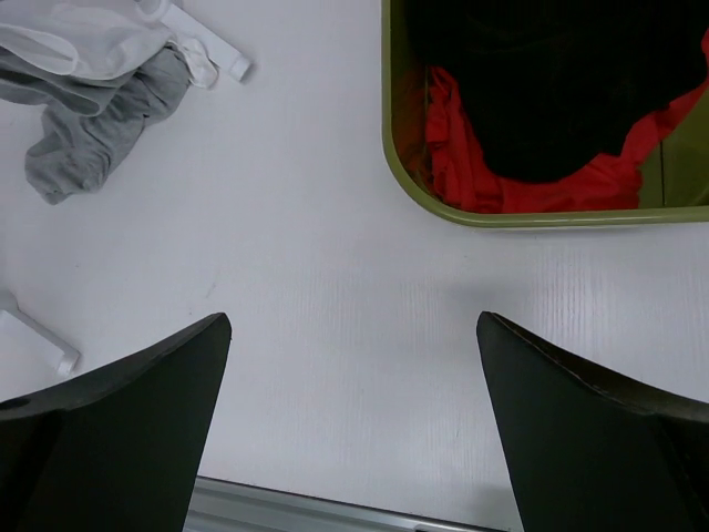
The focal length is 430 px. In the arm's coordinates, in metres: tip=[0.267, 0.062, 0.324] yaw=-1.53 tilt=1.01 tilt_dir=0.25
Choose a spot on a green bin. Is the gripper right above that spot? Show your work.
Green bin: pixel (676, 172)
Spot straight below the gripper: (451, 314)
Error right in the picture ≈ 0.192 m
Error up in the picture ≈ 0.118 m
Picture right, in the arm's axes = (cos(yaw), sin(yaw)) = (cos(-1.53), sin(-1.53)) = (0.041, -0.999)
Picture up, in the arm's axes = (-sin(yaw), cos(yaw)) = (0.999, 0.041)
Move = error right × picture right + error up × picture up = 0.192 × (0.041, -0.999) + 0.118 × (0.999, 0.041) = (0.126, -0.187) m
Goal = tip + move = (0.267, 0.062) + (0.126, -0.187) = (0.393, -0.125) m
Distance to move = √(0.126² + (-0.187)²) = 0.225 m
Lined up (within 0.02 m)? 0.225 ≥ 0.02, so no
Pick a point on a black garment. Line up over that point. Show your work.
Black garment: pixel (557, 77)
Spot straight below the gripper: (451, 314)
Error right in the picture ≈ 0.092 m
Error up in the picture ≈ 0.165 m
Picture right, in the arm's axes = (cos(yaw), sin(yaw)) = (cos(-1.53), sin(-1.53)) = (0.041, -0.999)
Picture up, in the arm's axes = (-sin(yaw), cos(yaw)) = (0.999, 0.041)
Move = error right × picture right + error up × picture up = 0.092 × (0.041, -0.999) + 0.165 × (0.999, 0.041) = (0.169, -0.085) m
Goal = tip + move = (0.267, 0.062) + (0.169, -0.085) = (0.436, -0.023) m
Distance to move = √(0.169² + (-0.085)²) = 0.189 m
Lined up before the move (within 0.02 m)? 0.189 ≥ 0.02, so no
